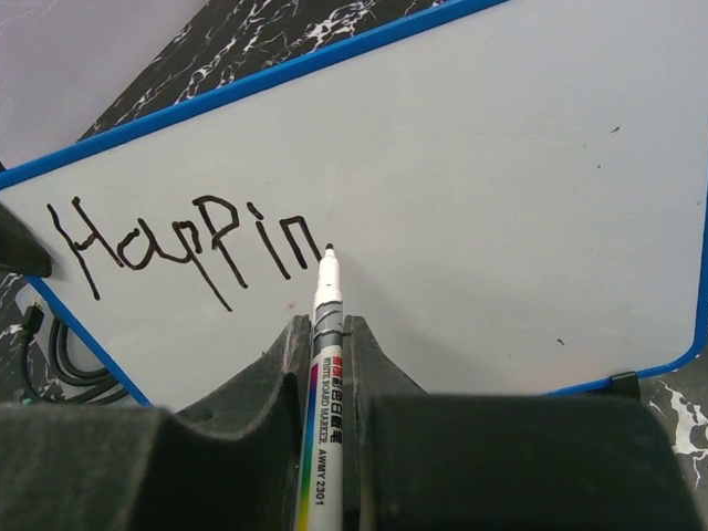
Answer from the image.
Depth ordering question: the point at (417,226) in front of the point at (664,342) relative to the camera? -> Yes.
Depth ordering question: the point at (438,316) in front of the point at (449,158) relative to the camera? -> No.
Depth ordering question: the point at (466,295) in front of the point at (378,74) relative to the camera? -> No.
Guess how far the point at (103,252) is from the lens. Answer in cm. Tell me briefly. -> 20.7 centimetres from the camera.
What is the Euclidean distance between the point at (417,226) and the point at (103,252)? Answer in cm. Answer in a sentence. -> I get 13.6 centimetres.
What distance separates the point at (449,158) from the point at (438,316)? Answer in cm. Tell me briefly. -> Roughly 7.6 centimetres.
